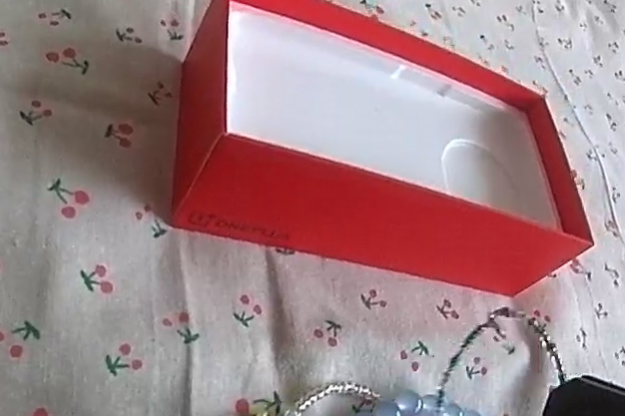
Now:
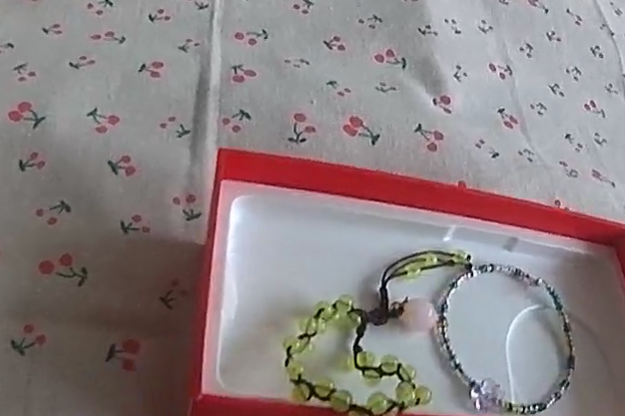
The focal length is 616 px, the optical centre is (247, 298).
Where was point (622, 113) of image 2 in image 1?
[529, 30]
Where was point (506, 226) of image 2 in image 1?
[442, 76]
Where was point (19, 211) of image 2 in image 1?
[23, 13]
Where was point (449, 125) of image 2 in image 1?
[388, 5]
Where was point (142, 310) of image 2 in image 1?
[135, 102]
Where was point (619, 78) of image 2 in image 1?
[529, 2]
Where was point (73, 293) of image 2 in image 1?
[77, 79]
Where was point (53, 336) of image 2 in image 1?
[58, 112]
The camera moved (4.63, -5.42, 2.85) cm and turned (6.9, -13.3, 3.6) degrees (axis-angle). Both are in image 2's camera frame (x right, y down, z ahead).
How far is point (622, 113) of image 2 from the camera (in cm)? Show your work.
Same point in image 1: (529, 30)
Lens distortion: too large to triangulate
Depth ≈ 35.5 cm
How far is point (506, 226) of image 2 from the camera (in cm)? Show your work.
Same point in image 1: (442, 76)
Lens distortion: too large to triangulate
Depth ≈ 22.4 cm
